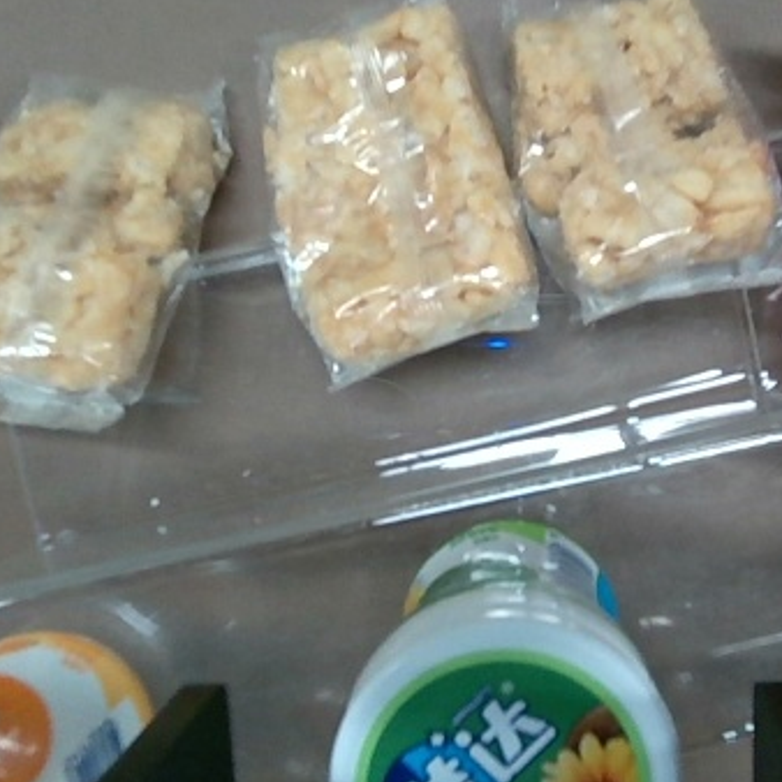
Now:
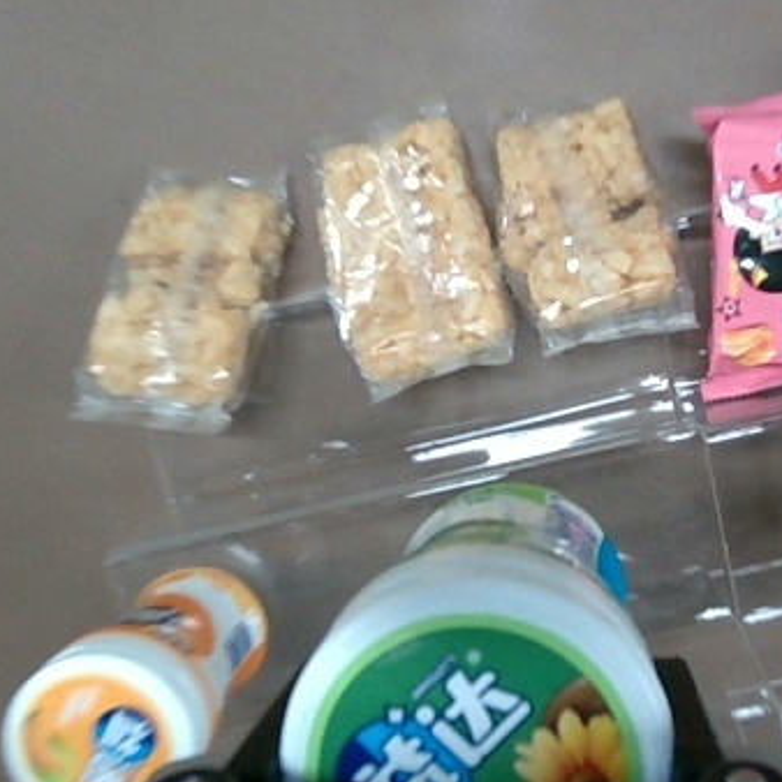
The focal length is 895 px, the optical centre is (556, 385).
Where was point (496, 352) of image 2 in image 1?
[513, 317]
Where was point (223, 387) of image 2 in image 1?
[112, 363]
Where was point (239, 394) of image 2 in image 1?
[138, 377]
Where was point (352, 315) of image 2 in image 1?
[307, 267]
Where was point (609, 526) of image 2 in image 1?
[663, 576]
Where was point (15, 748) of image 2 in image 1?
out of view
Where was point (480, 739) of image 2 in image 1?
moved
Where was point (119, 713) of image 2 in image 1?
out of view
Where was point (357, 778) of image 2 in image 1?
moved
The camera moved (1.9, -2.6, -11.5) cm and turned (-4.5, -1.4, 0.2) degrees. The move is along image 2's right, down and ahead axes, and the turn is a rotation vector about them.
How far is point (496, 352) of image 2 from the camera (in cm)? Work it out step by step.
Same point in image 1: (513, 317)
Lens distortion: small
With the camera's turn undone = (513, 317) rotated by (4.5, 1.4, -0.2) degrees = (534, 246)
Disparity in y = 246 - 352 = -106 px
Pixels from centre = 246 - 385 = -139 px
Depth = (focal length · move down - pixels from centre · move ahead) / disparity = (895 · (-2.6) - (-139) · (-11.5)) / (-106) = (-2327 - 1598.5) / (-106) = -3925.5 / (-106) = 37.0 cm
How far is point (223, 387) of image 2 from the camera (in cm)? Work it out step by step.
Same point in image 1: (112, 363)
Lens distortion: small
With the camera's turn undone = (112, 363) rotated by (4.5, 1.4, -0.2) degrees = (137, 295)
Disparity in y = 295 - 387 = -92 px
Pixels from centre = 295 - 385 = -90 px
Depth = (focal length · move down - pixels from centre · move ahead) / disparity = (895 · (-2.6) - (-90) · (-11.5)) / (-92) = (-2327 - 1035) / (-92) = -3362 / (-92) = 36.5 cm
